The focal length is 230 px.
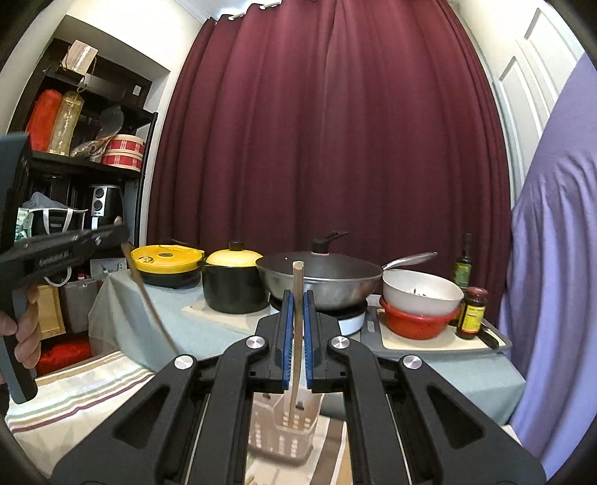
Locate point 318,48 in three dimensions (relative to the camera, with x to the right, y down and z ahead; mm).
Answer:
(98, -935, 825)

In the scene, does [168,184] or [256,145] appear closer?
[256,145]

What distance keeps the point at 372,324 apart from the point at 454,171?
2.275 feet

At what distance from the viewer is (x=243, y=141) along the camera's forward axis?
1.04 metres

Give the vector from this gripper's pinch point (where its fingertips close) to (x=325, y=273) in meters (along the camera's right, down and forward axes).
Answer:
(0.054, 0.031, 0.339)

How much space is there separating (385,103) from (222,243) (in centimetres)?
99.1

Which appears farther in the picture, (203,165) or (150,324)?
(203,165)

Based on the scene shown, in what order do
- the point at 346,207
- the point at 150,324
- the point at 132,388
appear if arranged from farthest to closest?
the point at 346,207 > the point at 150,324 > the point at 132,388

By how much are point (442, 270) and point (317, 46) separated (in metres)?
1.20

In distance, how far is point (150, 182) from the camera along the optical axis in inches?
41.52

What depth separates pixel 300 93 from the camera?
3.033 ft

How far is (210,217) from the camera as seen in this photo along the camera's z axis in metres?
1.07

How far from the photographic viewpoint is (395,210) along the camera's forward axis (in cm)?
84.3

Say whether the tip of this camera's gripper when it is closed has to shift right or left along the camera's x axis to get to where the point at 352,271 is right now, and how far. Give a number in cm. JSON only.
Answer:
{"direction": "right", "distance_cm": 11.7}

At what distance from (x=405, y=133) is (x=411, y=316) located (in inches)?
28.72

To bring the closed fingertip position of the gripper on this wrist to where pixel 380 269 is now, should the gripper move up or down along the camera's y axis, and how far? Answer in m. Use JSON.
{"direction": "down", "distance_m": 0.035}

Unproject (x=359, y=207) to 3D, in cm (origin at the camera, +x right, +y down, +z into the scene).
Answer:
(24.0, -12.8, 87.2)

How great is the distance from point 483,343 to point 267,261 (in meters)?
0.60

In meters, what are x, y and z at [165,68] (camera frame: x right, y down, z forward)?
(-0.835, -1.083, 0.955)

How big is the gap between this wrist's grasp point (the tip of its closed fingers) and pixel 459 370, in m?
0.49

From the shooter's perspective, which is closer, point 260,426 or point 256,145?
point 260,426

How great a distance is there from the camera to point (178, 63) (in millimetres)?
1020

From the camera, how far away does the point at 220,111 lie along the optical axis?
3.356 feet

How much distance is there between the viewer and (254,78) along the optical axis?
1.01m

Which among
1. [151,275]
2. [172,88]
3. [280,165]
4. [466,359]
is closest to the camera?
[466,359]

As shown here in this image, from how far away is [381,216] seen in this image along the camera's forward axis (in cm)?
87.4

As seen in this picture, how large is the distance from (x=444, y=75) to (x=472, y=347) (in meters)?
1.07
